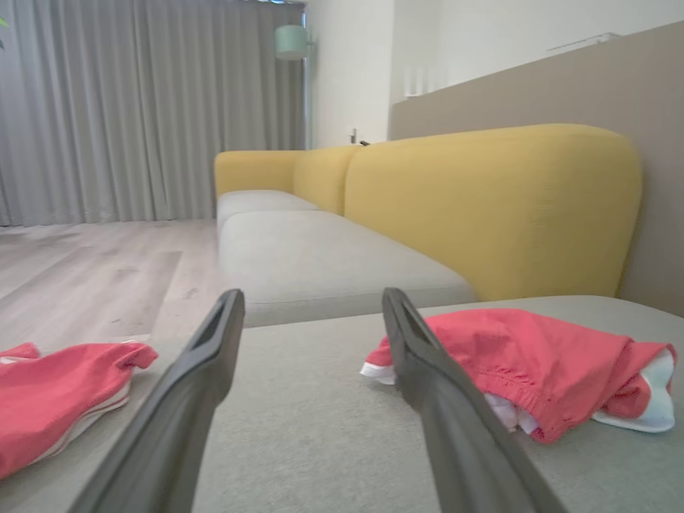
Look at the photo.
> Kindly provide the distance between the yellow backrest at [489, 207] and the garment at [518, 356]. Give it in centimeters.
approx. 63.5 centimeters
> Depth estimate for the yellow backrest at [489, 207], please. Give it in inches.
approx. 33.4 inches
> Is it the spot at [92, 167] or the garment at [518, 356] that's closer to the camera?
the garment at [518, 356]
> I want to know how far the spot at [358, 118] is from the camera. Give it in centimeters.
approx. 239.2 centimeters
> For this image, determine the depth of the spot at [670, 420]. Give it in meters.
approx. 0.283 meters
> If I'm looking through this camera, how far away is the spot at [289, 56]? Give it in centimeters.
approx. 329.6 centimeters
